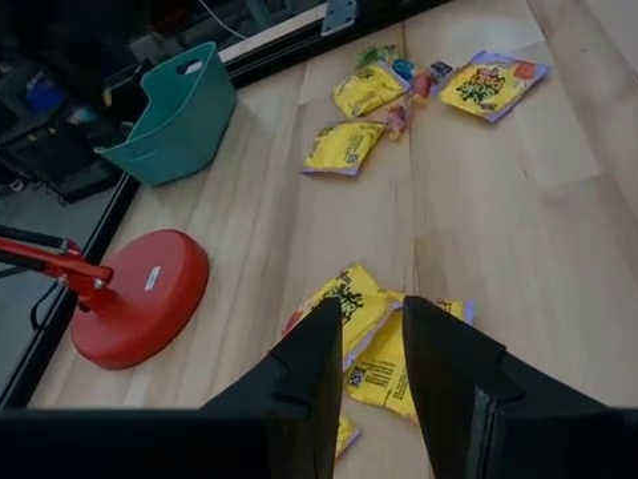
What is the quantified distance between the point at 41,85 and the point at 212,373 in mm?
3279

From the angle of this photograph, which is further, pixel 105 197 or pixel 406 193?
pixel 105 197

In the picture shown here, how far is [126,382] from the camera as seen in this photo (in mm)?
374

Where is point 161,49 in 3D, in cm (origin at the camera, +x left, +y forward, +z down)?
(130.2, 357.4, -156.7)

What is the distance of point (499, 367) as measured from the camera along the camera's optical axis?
0.067 metres

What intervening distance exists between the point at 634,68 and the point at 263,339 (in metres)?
0.365

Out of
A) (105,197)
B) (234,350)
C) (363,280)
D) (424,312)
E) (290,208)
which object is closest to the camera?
(424,312)

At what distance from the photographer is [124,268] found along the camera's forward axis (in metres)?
0.436

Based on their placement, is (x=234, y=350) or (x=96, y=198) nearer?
(x=234, y=350)

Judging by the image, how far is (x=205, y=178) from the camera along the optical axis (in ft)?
1.753

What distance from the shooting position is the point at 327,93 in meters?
0.531

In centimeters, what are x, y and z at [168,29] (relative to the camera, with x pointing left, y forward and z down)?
(121.5, 348.1, -168.8)

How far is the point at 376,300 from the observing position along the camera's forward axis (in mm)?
295

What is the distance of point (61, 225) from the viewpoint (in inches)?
106.57

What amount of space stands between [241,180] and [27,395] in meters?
0.304

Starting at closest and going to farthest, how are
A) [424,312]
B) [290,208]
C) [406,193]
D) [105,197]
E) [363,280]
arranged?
[424,312]
[363,280]
[406,193]
[290,208]
[105,197]

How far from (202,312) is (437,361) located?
1.099 feet

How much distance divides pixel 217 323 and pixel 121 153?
0.936ft

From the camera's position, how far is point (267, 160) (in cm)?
49.7

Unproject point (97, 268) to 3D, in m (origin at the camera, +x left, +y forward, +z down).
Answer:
(0.190, 0.371, 0.024)

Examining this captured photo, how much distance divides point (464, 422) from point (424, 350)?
19 millimetres

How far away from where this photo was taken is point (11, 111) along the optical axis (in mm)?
2907

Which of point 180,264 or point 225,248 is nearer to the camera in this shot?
point 180,264
